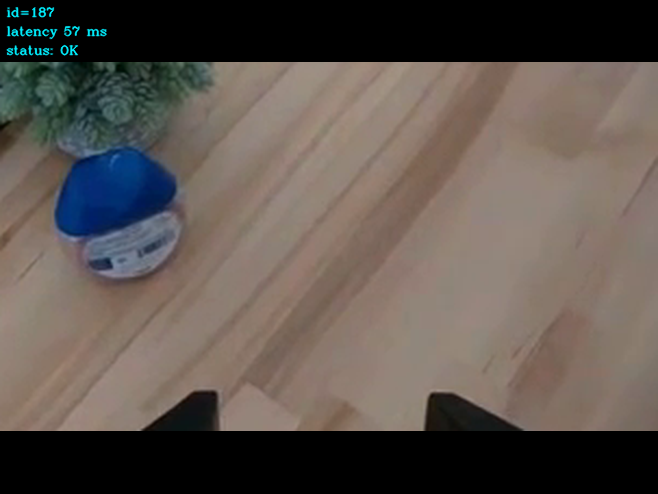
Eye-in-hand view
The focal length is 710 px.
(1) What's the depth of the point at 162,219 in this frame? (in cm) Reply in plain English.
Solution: I'd estimate 40.6 cm.
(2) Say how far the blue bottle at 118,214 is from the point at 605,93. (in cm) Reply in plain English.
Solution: I'd say 38.1 cm.
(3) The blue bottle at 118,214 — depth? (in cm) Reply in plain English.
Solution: The camera is 37.8 cm from the blue bottle at 118,214.
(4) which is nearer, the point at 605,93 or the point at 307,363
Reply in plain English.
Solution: the point at 307,363
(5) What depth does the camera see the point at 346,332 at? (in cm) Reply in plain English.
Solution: I'd say 44.6 cm.
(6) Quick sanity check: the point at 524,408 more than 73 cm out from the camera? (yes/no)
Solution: no
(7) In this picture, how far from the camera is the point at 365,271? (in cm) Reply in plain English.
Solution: That's 46.8 cm.
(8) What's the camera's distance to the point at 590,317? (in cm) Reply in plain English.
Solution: Around 46.9 cm.
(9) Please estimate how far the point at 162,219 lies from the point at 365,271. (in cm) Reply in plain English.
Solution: They're about 14.0 cm apart.
